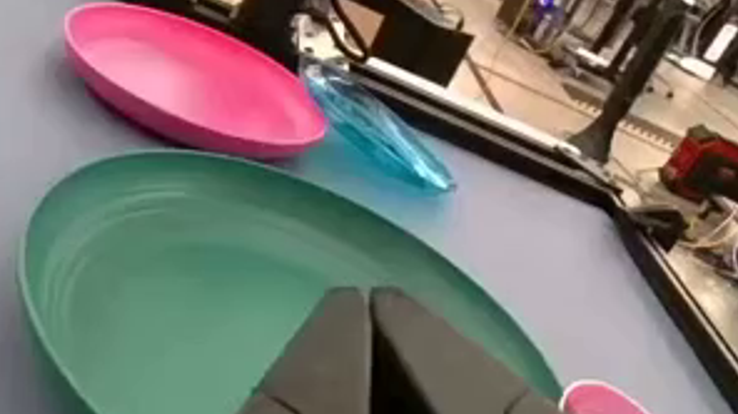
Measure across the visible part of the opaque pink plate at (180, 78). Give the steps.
True size ≈ 19.3 cm
Edges: (65, 33), (322, 136)
Size in pixels = sqrt((322 - 65)^2 + (136 - 33)^2) = 277 px
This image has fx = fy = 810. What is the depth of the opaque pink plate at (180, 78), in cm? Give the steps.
Distance = focal length * true size / size in pixels = 810 * 19.3 / 277 = 56.4 cm
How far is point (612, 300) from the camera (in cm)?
59.2
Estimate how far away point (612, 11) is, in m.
4.031
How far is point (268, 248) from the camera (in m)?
0.430
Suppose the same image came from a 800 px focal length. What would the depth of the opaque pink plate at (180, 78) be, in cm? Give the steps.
Distance = focal length * true size / size in pixels = 800 * 19.3 / 277 = 55.7 cm
